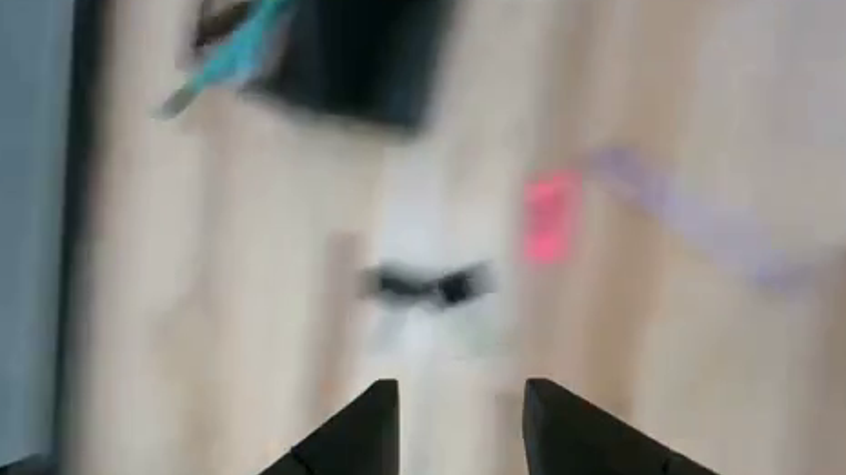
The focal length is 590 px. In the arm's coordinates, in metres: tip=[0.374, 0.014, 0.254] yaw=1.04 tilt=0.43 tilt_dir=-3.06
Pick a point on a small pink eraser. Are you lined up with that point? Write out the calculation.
Small pink eraser: at (550, 193)
Spot straight below the gripper: (539, 336)
Offset right in the picture ≈ 0.007 m
Offset up in the picture ≈ 0.087 m
Picture right, in the arm's axes = (cos(yaw), sin(yaw)) = (cos(1.04), sin(1.04)) = (0.506, 0.862)
Picture up, in the arm's axes = (-sin(yaw), cos(yaw)) = (-0.862, 0.506)
Move = offset right × picture right + offset up × picture up = 0.007 × (0.506, 0.862) + 0.087 × (-0.862, 0.506) = (-0.071, 0.050) m
Target = tip + move = (0.374, 0.014) + (-0.071, 0.050) = (0.303, 0.064) m
Distance to move = √((-0.071)² + 0.050²) = 0.087 m
Lined up (within 0.02 m)? 0.087 ≥ 0.02, so no
